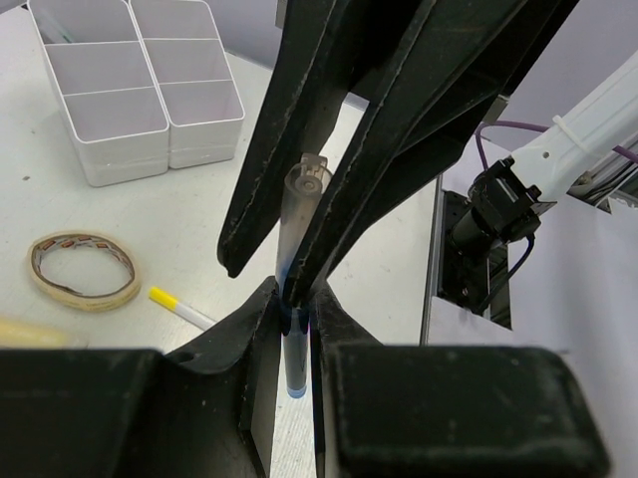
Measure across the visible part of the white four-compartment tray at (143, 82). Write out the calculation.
True span: about 19.8 cm
Edges: (58, 99), (224, 53)
Span in pixels = sqrt((224 - 58)^2 + (99 - 53)^2) = 172 px
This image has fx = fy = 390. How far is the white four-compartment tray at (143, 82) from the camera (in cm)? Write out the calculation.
Distance = focal length * true span / span in pixels = 390 * 19.8 / 172 = 44.9 cm
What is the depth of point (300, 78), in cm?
7.5
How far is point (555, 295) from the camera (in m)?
0.574
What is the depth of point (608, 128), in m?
0.372
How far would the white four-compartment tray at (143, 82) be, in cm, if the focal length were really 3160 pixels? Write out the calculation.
Distance = focal length * true span / span in pixels = 3160 * 19.8 / 172 = 363.8 cm
